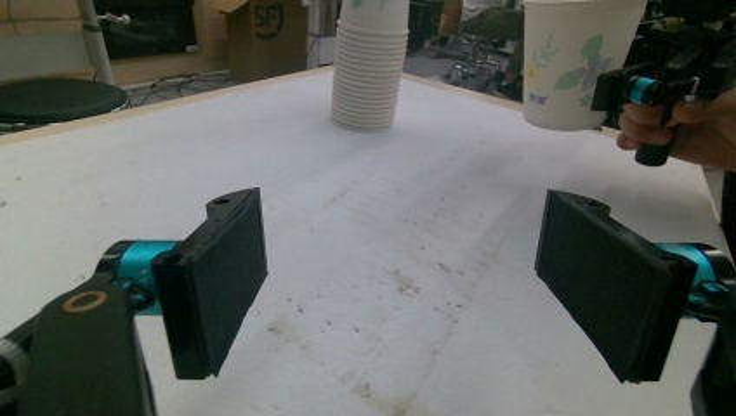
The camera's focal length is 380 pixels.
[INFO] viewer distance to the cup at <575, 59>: 0.232 meters.
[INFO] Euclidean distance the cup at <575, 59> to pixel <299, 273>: 0.213 meters.
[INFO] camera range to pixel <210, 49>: 2.420 meters.
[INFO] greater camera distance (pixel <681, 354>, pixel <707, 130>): Pixel <707, 130>.
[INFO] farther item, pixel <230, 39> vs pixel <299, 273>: Pixel <230, 39>.
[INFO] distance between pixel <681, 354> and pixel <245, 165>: 0.309 meters.
